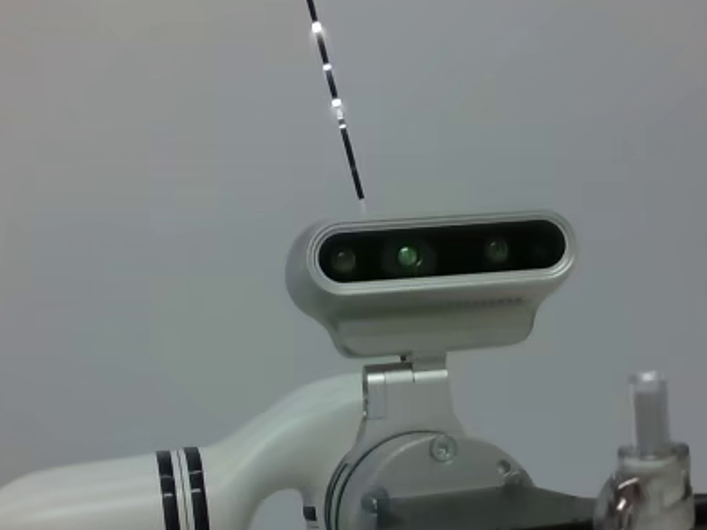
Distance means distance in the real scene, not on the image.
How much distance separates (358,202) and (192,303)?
0.473 ft

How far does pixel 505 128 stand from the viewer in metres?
0.817

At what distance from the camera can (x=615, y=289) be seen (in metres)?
0.812

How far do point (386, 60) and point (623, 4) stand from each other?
0.178 metres

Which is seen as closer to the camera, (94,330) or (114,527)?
(114,527)

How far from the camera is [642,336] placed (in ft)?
2.661

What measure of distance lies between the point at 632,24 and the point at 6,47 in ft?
1.499

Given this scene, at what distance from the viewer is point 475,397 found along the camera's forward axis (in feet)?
2.677

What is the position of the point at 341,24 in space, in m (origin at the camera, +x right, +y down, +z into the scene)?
(-0.008, -0.178, 0.823)

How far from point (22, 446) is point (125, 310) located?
0.125 m

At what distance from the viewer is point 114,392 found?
812 millimetres

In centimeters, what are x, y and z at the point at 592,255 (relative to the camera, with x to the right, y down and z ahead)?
(17.9, -0.7, 81.4)

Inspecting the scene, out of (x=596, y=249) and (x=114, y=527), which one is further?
(x=596, y=249)

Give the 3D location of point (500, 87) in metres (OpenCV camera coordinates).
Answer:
(0.109, -0.132, 0.818)

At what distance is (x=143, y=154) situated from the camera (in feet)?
2.675

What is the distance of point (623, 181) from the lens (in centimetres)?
81.3

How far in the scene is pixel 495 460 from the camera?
0.419 metres

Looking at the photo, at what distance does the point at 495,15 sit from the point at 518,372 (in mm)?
266

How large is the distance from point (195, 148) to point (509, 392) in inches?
11.62

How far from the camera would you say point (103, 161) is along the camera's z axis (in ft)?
2.676

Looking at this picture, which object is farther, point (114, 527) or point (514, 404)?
point (514, 404)
